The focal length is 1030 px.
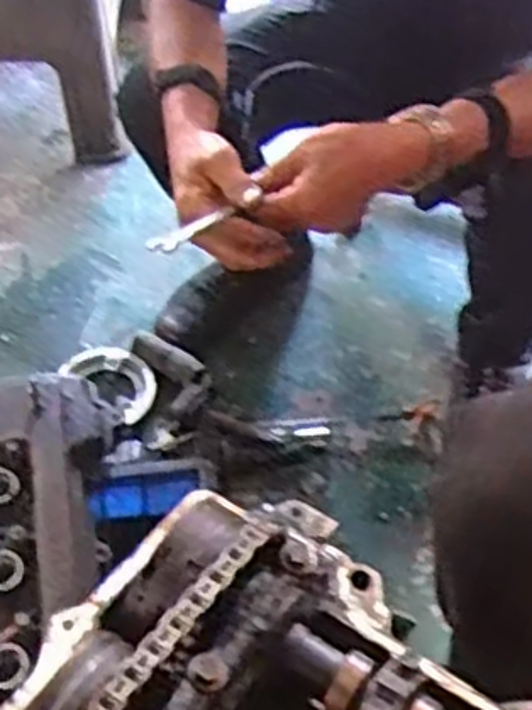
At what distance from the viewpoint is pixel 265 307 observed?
52.84 inches

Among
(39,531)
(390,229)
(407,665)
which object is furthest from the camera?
(390,229)

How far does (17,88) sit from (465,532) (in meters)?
1.266

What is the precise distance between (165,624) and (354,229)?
107.8 cm

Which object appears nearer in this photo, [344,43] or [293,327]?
[344,43]

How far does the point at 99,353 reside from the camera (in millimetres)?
1283

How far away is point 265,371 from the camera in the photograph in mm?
1292

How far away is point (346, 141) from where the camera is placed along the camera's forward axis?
0.795 meters

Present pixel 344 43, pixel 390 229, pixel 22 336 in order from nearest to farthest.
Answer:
pixel 344 43
pixel 22 336
pixel 390 229

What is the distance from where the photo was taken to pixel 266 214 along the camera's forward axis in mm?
806

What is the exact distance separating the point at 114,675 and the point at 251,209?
17.07 inches

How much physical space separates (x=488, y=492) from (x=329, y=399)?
0.537m

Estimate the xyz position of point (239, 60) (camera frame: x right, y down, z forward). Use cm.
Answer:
(-2.7, -32.0, 109.6)

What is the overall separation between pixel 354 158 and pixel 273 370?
1.732 feet

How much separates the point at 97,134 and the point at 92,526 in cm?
73.8

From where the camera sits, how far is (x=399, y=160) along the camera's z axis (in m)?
0.815

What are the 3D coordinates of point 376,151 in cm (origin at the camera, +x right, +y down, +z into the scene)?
(8.7, -15.9, 80.3)

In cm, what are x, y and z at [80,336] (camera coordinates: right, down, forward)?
(-24.2, -2.4, 133.8)

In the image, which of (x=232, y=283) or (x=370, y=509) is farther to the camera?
(x=232, y=283)

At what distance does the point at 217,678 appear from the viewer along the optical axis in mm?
477

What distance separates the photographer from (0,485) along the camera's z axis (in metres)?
0.976

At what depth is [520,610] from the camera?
29.98 inches
